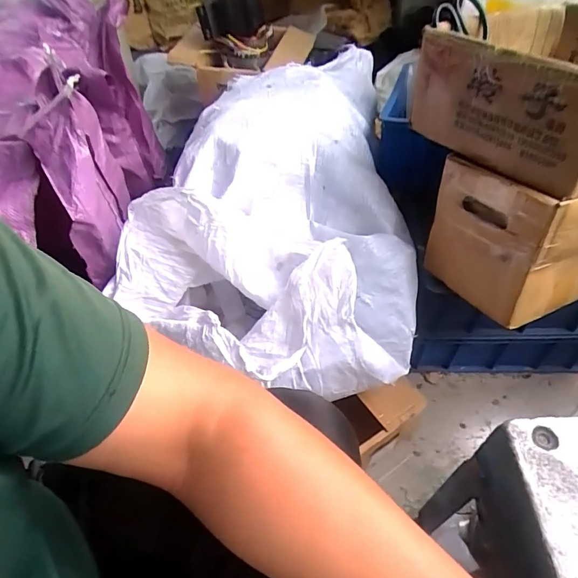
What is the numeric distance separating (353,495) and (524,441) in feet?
0.657

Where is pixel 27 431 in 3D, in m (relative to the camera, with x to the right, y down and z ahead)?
(-0.139, 0.075, 0.222)

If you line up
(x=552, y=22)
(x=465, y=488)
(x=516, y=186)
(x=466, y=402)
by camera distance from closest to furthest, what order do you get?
(x=465, y=488) < (x=516, y=186) < (x=552, y=22) < (x=466, y=402)

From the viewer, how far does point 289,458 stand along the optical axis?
10.84 inches

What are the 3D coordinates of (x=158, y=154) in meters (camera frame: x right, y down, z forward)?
(-0.402, -0.415, 1.291)

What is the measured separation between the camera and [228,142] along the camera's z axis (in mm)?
731

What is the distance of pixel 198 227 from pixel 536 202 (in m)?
0.433

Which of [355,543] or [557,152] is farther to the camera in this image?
[557,152]

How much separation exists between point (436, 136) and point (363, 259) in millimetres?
215

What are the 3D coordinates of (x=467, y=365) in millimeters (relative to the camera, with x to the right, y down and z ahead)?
(378, 162, 884)

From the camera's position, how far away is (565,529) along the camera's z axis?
0.338 metres

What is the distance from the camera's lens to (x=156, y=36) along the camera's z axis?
1.840 meters

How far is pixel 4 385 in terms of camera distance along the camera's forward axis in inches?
8.37

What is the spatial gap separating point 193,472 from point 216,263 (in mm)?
387

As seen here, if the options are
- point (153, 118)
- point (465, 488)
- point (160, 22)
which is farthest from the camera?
point (160, 22)

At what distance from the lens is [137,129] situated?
1.010 metres

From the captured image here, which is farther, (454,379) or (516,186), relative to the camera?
(454,379)

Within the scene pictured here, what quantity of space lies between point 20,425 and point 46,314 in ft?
0.195

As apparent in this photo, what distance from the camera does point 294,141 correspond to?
72.9cm

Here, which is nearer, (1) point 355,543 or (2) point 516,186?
(1) point 355,543

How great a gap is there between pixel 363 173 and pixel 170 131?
0.831m

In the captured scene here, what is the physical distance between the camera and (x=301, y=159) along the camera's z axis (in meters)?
0.715

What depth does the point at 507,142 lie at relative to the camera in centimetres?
53.8
